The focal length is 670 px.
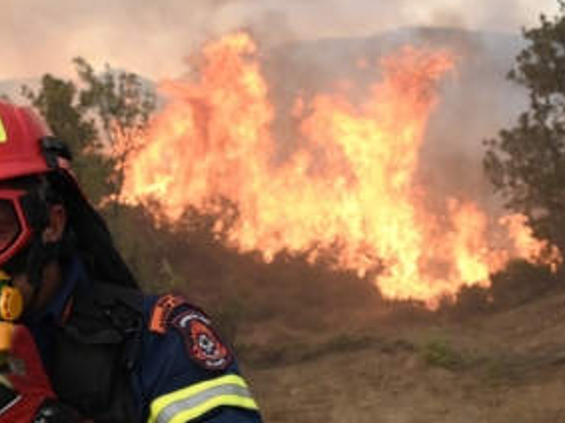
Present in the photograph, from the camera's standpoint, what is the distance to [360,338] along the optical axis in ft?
42.2

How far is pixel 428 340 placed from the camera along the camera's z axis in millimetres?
10565

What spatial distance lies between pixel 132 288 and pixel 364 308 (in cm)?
1538

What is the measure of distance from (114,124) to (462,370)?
27.0ft

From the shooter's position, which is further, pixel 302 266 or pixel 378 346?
pixel 302 266

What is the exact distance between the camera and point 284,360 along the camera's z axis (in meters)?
12.0

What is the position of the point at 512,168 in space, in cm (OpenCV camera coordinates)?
(588, -110, 1765)

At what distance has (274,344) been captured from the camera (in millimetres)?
13355

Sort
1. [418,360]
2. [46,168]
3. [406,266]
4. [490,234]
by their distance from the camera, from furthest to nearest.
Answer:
1. [490,234]
2. [406,266]
3. [418,360]
4. [46,168]

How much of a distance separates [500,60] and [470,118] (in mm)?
7160

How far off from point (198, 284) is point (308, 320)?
10.1 feet

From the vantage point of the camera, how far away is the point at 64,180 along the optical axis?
2.25 meters

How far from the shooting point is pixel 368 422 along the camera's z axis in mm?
8152

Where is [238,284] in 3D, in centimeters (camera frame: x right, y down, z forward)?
(-113, 184, 1679)

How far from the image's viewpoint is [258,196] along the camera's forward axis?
21046 mm

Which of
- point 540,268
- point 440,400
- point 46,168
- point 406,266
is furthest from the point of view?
point 406,266

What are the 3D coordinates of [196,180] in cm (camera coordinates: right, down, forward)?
(-261, -93, 2001)

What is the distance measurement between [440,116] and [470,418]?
86.1ft

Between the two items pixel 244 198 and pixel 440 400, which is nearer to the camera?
pixel 440 400

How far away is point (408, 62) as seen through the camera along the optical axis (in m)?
22.1

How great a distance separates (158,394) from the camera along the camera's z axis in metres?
1.84

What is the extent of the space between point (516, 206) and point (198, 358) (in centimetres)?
1705

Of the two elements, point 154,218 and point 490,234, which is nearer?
point 154,218
